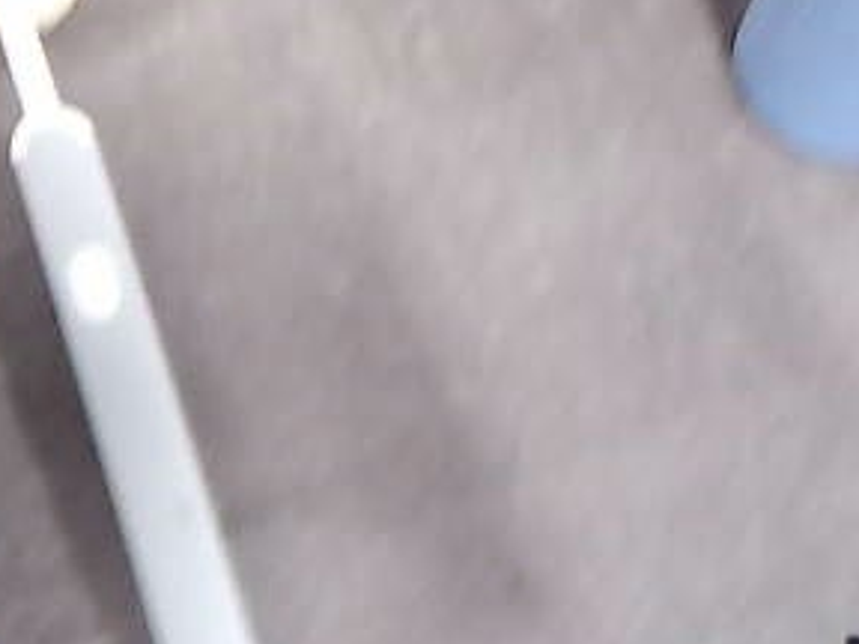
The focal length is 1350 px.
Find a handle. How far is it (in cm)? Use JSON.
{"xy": [73, 251], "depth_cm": 29.9}
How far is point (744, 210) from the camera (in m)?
0.360
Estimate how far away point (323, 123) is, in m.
0.346
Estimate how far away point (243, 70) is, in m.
0.347
